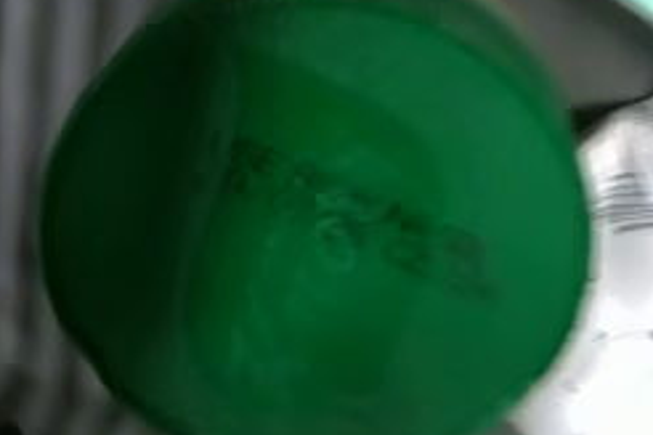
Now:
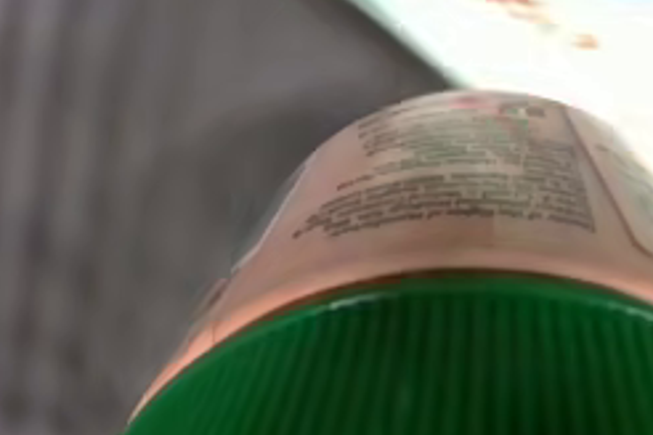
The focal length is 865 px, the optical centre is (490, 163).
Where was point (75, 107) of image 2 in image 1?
hidden
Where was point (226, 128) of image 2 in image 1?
hidden
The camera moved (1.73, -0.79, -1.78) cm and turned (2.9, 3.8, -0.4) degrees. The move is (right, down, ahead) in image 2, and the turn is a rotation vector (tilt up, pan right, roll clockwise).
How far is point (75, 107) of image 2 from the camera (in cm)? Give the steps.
Same point in image 1: hidden, so can't triangulate
Depth by eye ≈ 19.9 cm
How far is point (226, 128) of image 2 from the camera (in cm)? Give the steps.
Same point in image 1: hidden, so can't triangulate
Depth by eye ≈ 20.6 cm
